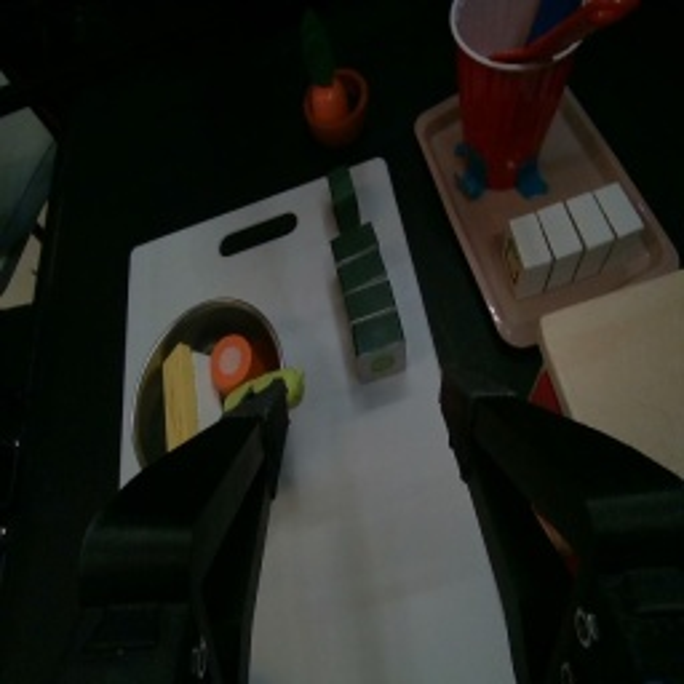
### Calculate the distance from the white cutting board at pixel (335, 535) to the bowl at pixel (215, 396). (Unit: cm) Digits only.
11.8

### Of the white cutting board at pixel (335, 535) and the point at (217, 439), which has the smaller depth?
point at (217, 439)

### For this image, is the camera closer to the point at (108, 263) or not, when compared with the point at (383, 530)? (Y/N)
N

### Give me the depth of the bowl at pixel (215, 396). (Unit: cm) Digits only.
31.6

### distance camera the point at (113, 410)
(Unit: cm) Digits only.
38.7

### Estimate how far from the lens the point at (543, 466) is. (Unit: cm) Digits only.
8.3

### Camera distance of the point at (444, 541)? (Unit: cm) Digits only.
29.0

### Give the 3D distance separating the point at (444, 541) and the point at (383, 530). (Unit: cm) Digits only.
4.3

